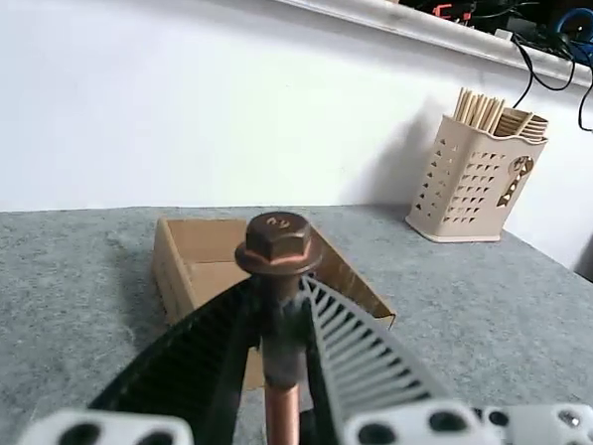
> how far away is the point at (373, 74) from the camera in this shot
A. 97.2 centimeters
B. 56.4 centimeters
B
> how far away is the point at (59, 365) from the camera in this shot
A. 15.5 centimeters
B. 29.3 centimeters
B
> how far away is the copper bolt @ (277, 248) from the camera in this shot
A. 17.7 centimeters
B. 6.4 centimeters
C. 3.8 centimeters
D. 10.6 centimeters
D
